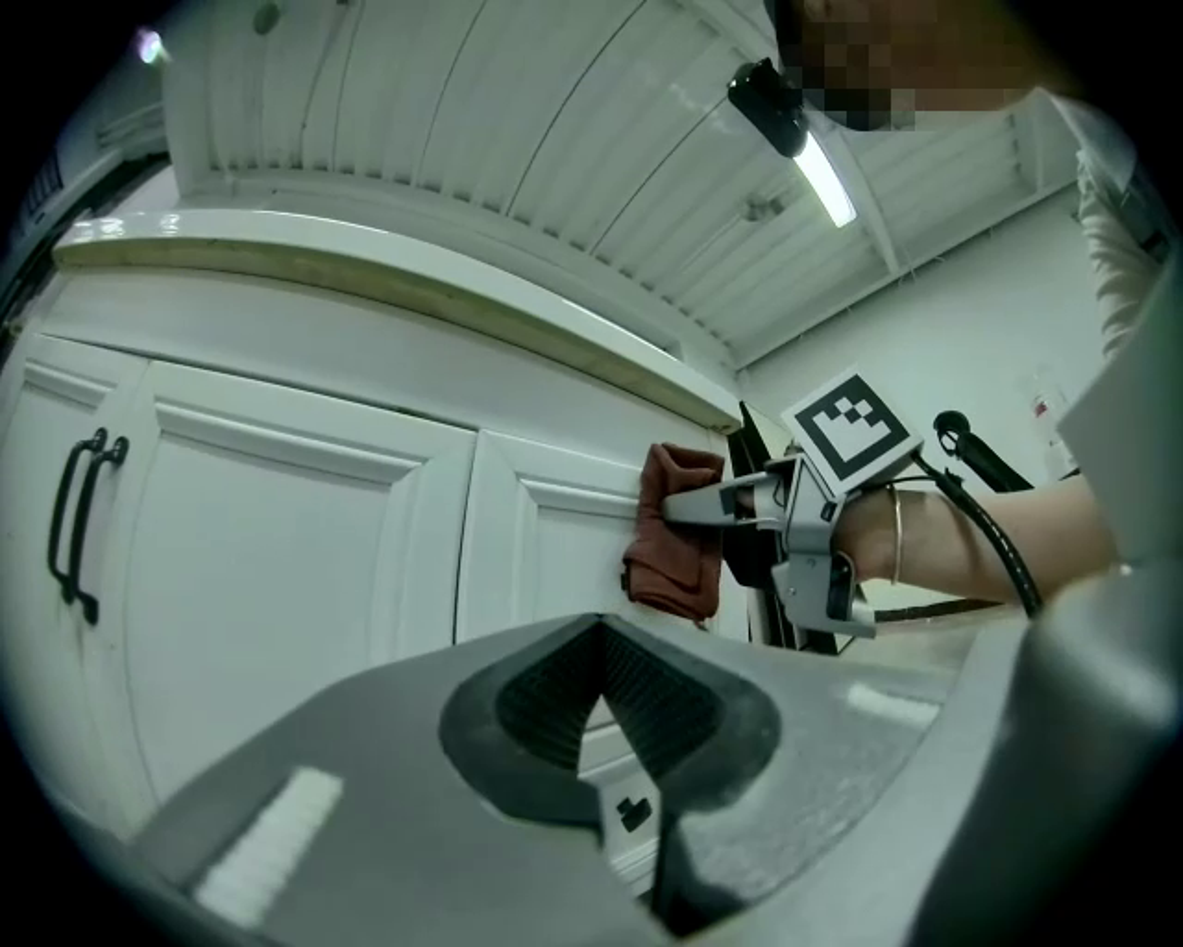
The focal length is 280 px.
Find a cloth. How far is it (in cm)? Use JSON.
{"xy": [675, 546], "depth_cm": 21.9}
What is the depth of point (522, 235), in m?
1.717
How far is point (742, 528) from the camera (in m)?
0.203
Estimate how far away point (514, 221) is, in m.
1.678
